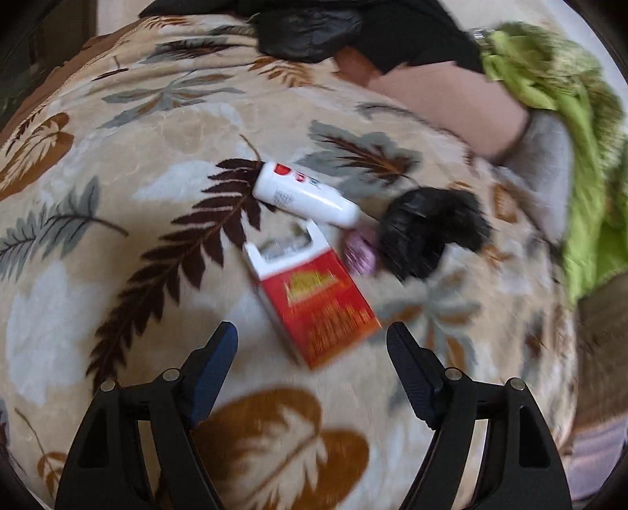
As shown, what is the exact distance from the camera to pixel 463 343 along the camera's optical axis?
0.632 ft

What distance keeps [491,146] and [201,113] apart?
1.977ft

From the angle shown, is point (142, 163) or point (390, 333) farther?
point (142, 163)

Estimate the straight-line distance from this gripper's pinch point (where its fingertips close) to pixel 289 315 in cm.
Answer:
1.4

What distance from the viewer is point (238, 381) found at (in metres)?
0.126

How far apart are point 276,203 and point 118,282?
123 mm

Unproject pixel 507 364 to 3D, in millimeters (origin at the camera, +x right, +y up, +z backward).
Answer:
(235, -125, -201)

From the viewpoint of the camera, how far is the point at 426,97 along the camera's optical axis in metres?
0.368

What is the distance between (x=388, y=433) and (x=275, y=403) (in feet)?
0.287

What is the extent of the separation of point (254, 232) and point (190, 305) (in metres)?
0.068

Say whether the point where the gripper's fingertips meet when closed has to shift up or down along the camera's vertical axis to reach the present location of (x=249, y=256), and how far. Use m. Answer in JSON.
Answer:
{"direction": "up", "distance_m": 0.038}

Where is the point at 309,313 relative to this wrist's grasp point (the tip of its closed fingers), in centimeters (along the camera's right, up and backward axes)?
(-0.2, 0.5, -0.6)

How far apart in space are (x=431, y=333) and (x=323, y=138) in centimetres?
22.0

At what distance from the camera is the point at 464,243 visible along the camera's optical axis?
0.137 m

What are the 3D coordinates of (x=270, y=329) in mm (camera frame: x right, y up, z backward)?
(-27, -42, -146)

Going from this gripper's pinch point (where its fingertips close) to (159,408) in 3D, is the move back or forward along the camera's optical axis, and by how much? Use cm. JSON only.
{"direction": "back", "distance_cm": 7.9}

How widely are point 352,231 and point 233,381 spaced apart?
0.463 feet

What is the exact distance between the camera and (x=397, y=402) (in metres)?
0.150

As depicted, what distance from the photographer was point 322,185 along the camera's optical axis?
0.169 m

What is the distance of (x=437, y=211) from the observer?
0.137 m

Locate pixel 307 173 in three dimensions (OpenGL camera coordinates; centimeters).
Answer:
(-0.5, 7.8, -20.5)

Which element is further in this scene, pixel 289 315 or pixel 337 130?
pixel 337 130

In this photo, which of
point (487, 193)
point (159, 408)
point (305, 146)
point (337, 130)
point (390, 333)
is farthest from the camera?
point (487, 193)

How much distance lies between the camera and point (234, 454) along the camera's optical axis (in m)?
0.104

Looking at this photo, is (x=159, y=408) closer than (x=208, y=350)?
Yes

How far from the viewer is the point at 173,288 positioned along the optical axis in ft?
0.437

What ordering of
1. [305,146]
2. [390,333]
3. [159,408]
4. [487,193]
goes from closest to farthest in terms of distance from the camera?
[159,408], [390,333], [305,146], [487,193]
